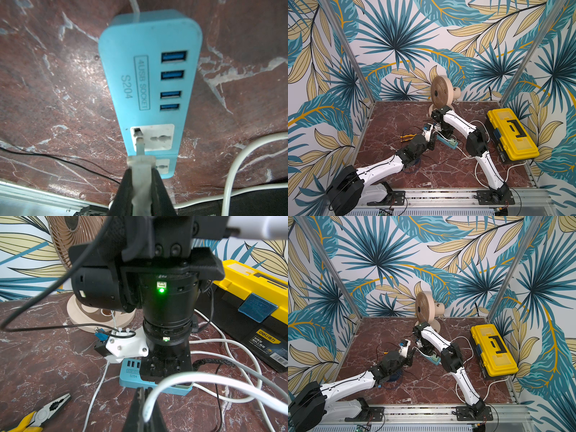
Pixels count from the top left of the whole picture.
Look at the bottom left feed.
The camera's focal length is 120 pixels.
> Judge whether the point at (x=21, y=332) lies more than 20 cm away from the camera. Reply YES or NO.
YES.
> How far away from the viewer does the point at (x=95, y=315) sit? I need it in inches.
Roughly 14.1 in.
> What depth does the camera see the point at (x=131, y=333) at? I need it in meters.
Roughly 0.180 m.
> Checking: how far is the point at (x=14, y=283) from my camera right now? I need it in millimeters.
Roughly 380 mm.
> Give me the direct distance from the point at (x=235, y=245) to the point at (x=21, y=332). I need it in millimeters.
Roughly 836 mm.
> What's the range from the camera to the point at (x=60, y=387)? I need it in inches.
Roughly 9.7 in.
